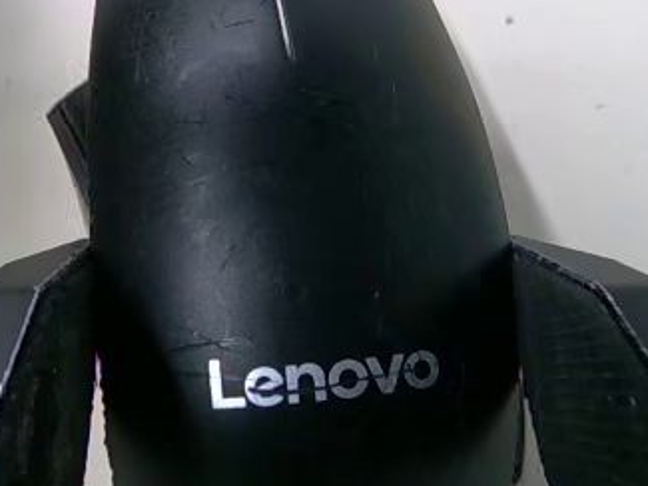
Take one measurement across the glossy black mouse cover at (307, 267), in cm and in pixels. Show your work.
True size ≈ 5.1 cm
Endpoints: (102, 281), (510, 255)
Apparent size = sqrt((510 - 102)^2 + (281 - 255)^2) = 409 px
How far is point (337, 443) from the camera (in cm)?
8.2
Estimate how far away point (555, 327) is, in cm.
8.2
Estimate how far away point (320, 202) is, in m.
0.090
